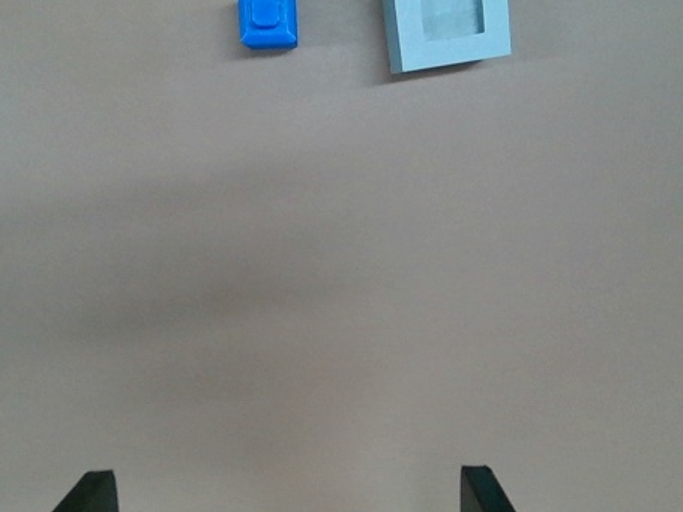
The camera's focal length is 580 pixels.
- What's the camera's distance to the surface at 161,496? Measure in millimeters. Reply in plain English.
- The surface at 161,496 has a depth from the camera of 652mm.
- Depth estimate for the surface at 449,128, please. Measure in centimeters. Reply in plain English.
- The camera sees the surface at 449,128 at a depth of 56.8cm.
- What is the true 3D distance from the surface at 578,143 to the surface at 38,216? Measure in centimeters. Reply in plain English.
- Taking depth into account, the surface at 578,143 and the surface at 38,216 are 54.5cm apart.
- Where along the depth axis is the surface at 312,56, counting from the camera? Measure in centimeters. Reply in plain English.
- Measured from the camera, the surface at 312,56 is 54.7cm away.
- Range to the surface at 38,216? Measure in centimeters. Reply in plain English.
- Measured from the camera, the surface at 38,216 is 57.4cm away.
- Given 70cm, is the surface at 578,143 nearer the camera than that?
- yes
